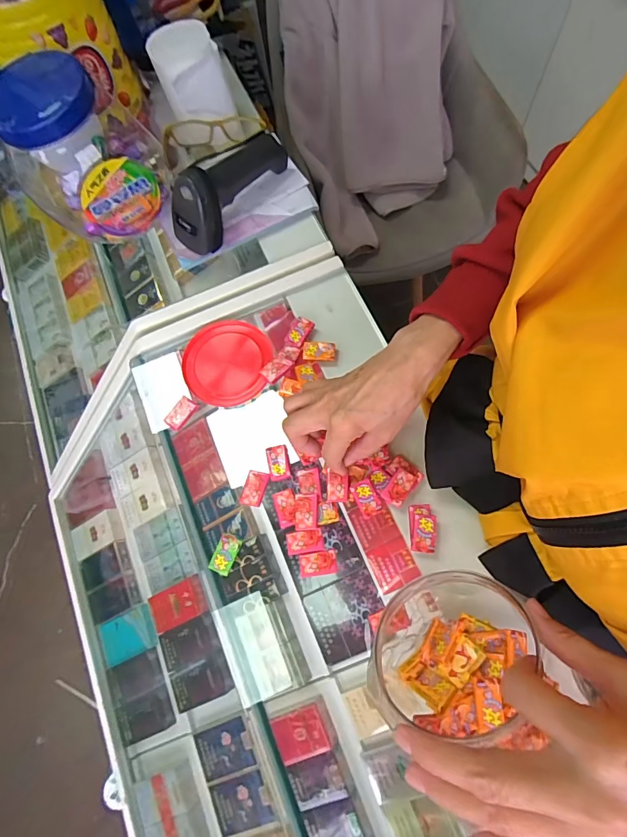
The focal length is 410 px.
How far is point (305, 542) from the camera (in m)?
0.40
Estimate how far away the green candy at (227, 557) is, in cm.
40.0
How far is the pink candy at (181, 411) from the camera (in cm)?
44.5
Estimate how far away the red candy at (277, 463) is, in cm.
42.8
